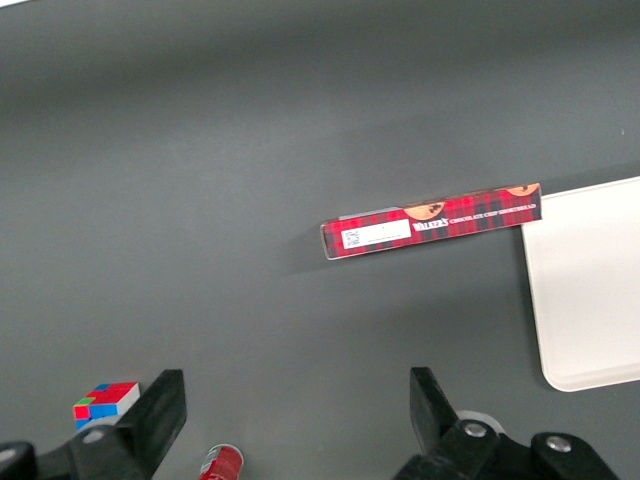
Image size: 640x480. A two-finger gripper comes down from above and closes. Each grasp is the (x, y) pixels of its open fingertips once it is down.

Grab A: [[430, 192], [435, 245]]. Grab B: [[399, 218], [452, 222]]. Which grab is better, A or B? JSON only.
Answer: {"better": "A", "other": "too_narrow"}

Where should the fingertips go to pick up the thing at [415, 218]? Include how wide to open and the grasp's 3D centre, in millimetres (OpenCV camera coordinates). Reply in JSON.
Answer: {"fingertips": [[421, 194], [429, 246]], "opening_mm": 61, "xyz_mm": [119, -28, 450]}

